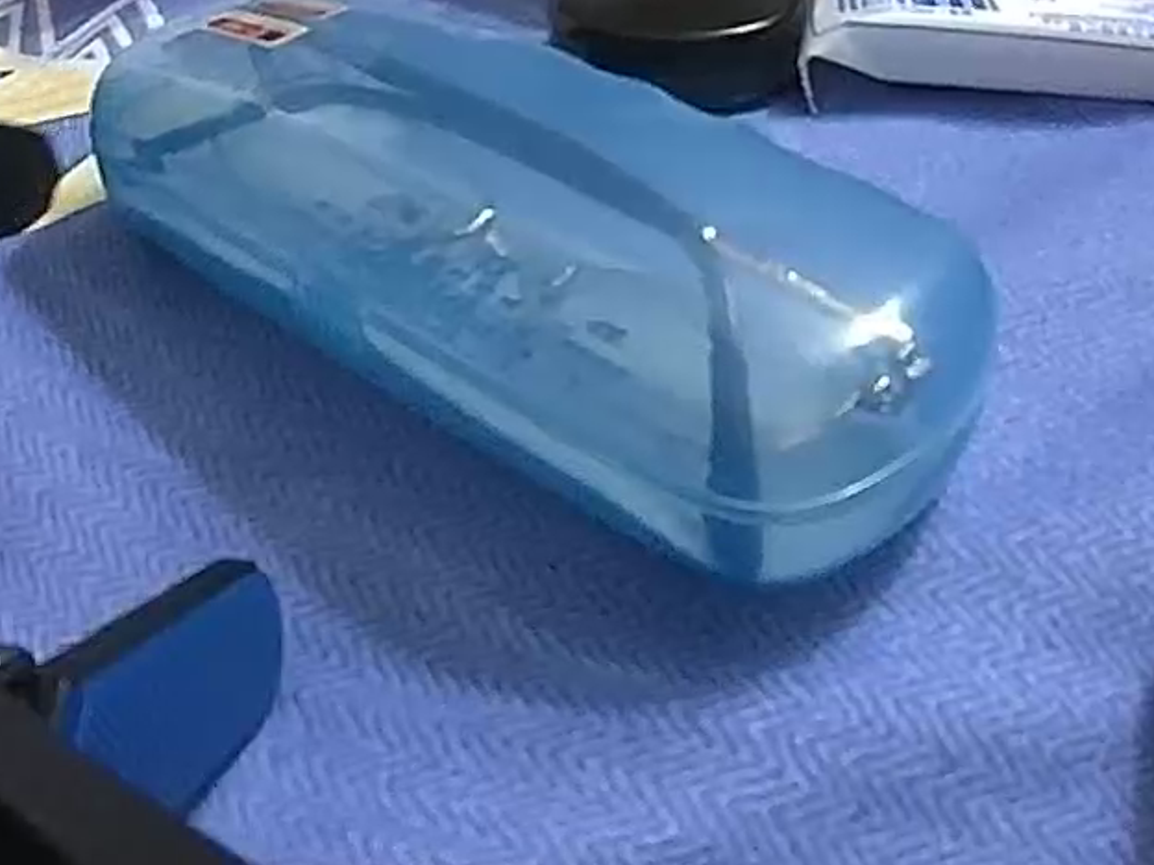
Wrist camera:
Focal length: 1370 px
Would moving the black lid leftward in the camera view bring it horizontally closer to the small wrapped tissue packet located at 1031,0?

No

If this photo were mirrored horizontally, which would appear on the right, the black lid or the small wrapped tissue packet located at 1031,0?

The black lid

